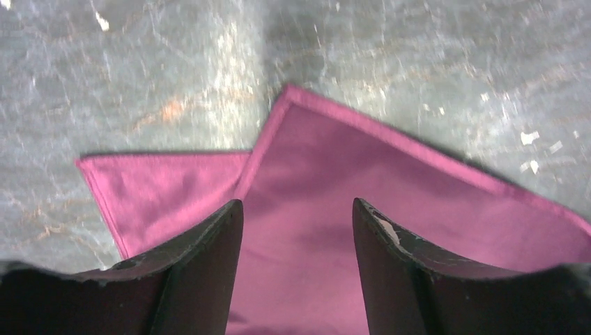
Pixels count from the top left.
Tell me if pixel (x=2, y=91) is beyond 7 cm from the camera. yep
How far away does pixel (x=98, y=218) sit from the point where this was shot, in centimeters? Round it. 23 cm
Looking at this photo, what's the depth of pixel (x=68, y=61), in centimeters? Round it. 17 cm
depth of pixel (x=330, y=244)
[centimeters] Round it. 24 cm
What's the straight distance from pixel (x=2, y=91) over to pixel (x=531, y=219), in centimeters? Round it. 37 cm
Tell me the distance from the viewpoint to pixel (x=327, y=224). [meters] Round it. 0.23 m
